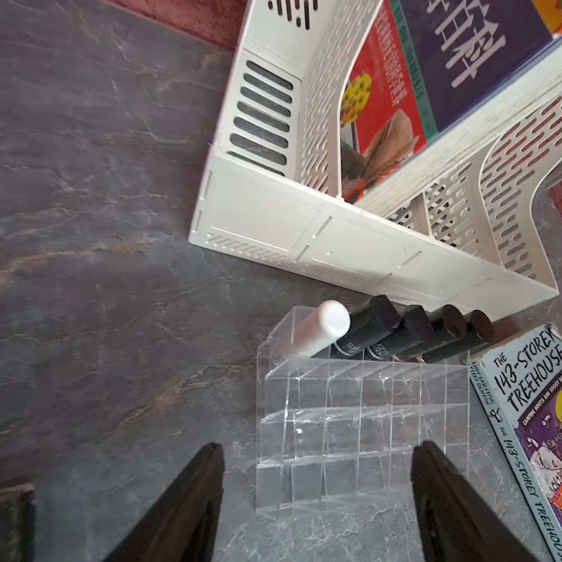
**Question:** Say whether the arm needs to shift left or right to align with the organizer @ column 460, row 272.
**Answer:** That's right.

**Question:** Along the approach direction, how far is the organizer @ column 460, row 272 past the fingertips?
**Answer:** Looks like 17.8 cm.

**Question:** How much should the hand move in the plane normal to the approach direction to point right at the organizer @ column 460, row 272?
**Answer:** You'd move 12.0 cm right and 2.8 cm down.

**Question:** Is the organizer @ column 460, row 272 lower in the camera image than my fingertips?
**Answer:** No.

